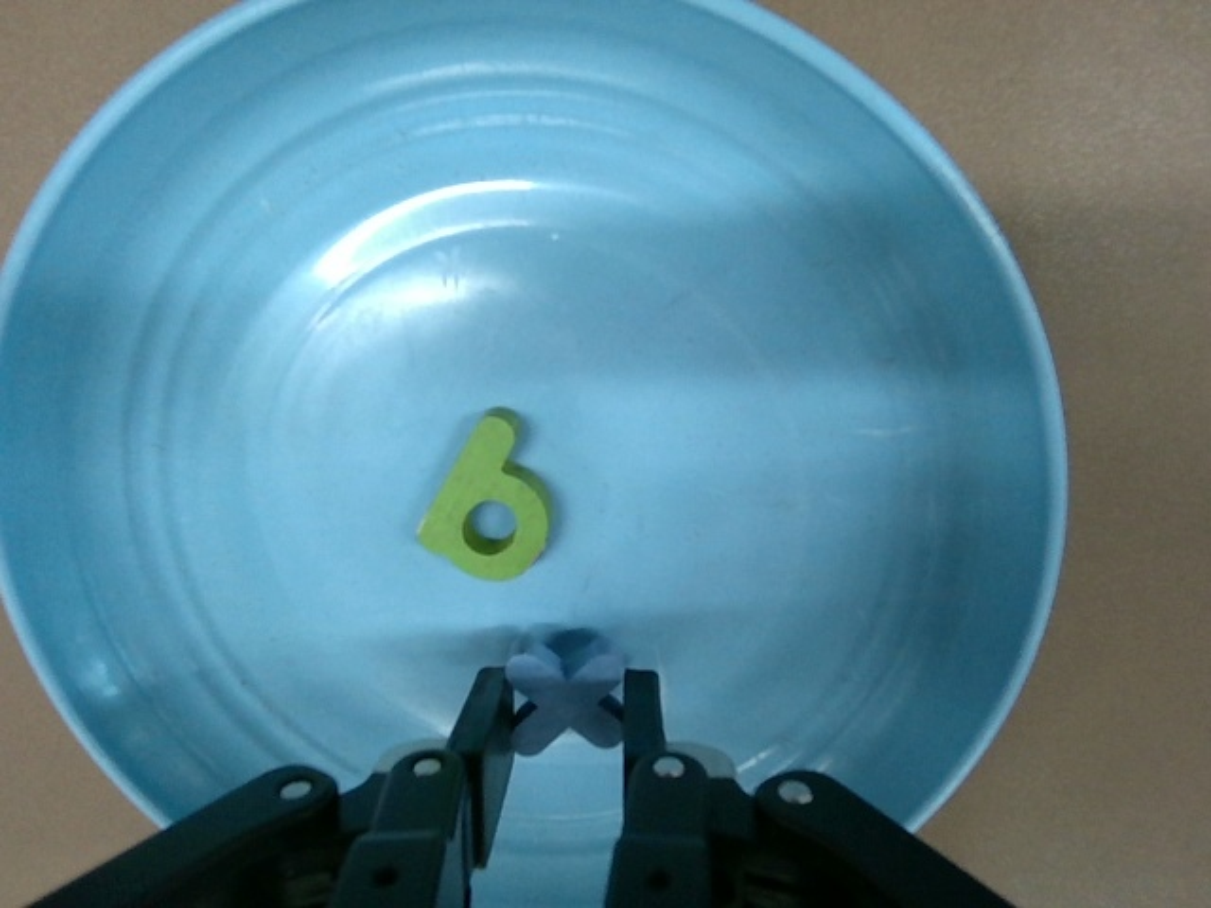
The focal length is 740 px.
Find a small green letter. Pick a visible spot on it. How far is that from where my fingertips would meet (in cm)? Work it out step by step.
Where the fingertips would meet: pixel (565, 739), depth ≈ 16.4 cm
Small green letter: pixel (485, 477), depth ≈ 14.4 cm
Ahead = object depth - fingertip depth = 14.4 - 16.4 = -2.0 cm
Right of the fingertips ≈ -1.4 cm
Down from the fingertips ≈ -5.9 cm
Total distance = √(ahead² + right² + down²) = √((-2.0)² + (-1.4)² + (-5.9)²) = 6.4 cm
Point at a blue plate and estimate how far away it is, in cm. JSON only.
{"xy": [360, 226], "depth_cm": 13.9}
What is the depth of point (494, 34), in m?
0.119
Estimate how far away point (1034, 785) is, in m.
0.177
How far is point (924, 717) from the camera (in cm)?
14.8
